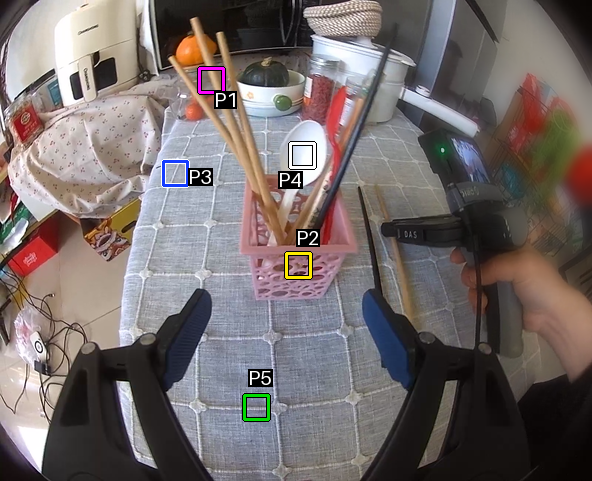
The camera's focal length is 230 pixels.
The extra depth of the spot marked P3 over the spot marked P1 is 20.3 centimeters.
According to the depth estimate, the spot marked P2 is 16.8 centimeters from the camera.
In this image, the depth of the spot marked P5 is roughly 15.6 centimeters.
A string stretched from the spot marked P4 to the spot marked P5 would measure 21.6 centimeters.
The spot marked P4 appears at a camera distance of 16.6 centimeters.
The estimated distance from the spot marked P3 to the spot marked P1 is 23.8 centimeters.
